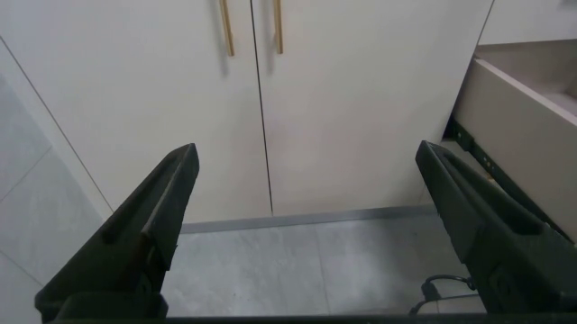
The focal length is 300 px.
quick q: the spot at column 233, row 211 farther from cam than the spot at column 192, row 124?
(A) Yes
(B) No
(A)
How far from the camera would you say the spot at column 516, row 139 is?
(A) 481 mm
(B) 910 mm
(C) 255 mm
(A)
Which of these two is further from the camera: the spot at column 62, row 120, the spot at column 196, row 194?
(A) the spot at column 196, row 194
(B) the spot at column 62, row 120
(A)
Length of the straight line joining the spot at column 233, row 211 and the spot at column 516, row 139?
(A) 429 mm
(B) 614 mm
(C) 209 mm
(D) 299 mm
(B)
The spot at column 365, row 33 — depth?
(A) 2301 mm
(B) 1077 mm
(C) 504 mm
(C)
Looking at this photo, what's the depth of the spot at column 341, row 247?
(A) 862 mm
(B) 1700 mm
(A)
